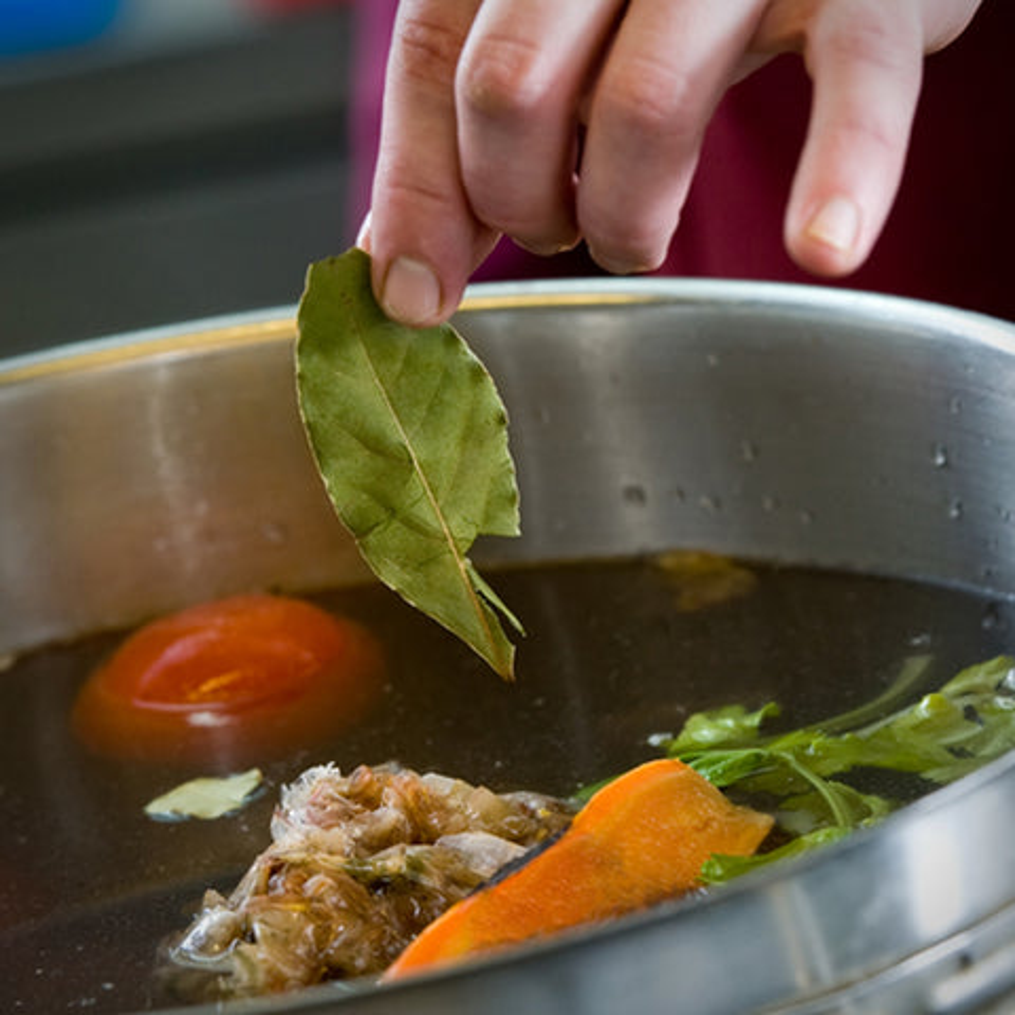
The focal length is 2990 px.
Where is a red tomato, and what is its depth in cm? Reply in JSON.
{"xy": [231, 684], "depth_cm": 62.1}
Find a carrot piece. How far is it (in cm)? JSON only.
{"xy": [597, 865], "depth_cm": 46.3}
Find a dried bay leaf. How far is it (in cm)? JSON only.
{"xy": [407, 449], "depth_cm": 52.8}
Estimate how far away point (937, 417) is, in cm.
64.0
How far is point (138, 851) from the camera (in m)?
0.557
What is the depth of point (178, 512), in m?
0.701
